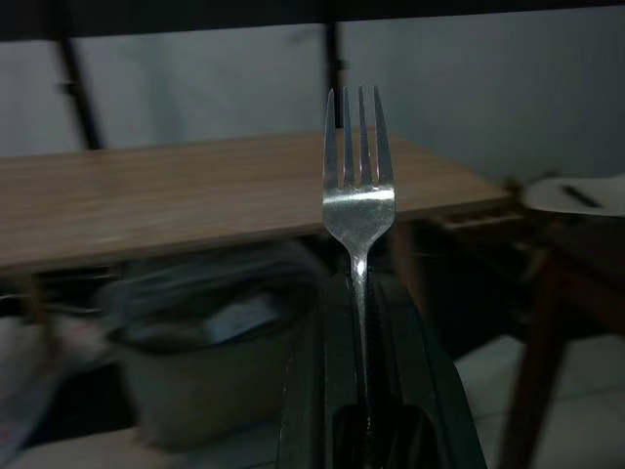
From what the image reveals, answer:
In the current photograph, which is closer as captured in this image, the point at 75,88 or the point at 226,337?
the point at 226,337

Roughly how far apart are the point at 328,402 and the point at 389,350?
16mm

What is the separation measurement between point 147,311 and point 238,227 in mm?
434

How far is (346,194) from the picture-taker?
121 millimetres

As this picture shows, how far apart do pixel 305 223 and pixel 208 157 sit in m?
0.42

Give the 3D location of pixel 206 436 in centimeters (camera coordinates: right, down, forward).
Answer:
(-22.6, 44.7, 84.7)

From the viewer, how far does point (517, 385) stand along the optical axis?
588mm

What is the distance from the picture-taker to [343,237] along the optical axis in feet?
0.38

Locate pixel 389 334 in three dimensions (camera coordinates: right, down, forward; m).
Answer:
(0.016, 0.021, 0.079)

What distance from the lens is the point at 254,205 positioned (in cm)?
56.8

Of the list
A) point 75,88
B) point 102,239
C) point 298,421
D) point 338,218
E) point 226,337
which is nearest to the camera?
point 298,421

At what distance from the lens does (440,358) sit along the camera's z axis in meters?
0.07

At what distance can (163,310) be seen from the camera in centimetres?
81.6

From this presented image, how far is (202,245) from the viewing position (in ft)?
1.67

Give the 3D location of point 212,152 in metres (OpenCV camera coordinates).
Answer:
(-0.221, -0.167, 0.882)

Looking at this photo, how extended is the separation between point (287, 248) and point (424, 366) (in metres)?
0.88

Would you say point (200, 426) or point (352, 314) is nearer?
point (352, 314)

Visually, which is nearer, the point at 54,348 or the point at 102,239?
the point at 102,239

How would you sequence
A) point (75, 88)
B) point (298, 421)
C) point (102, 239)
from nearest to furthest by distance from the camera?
point (298, 421)
point (102, 239)
point (75, 88)

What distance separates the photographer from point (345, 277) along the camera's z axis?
0.322 ft

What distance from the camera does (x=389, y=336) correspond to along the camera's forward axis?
7.9 cm

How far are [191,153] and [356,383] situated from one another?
0.89m

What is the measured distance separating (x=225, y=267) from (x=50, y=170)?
421 millimetres
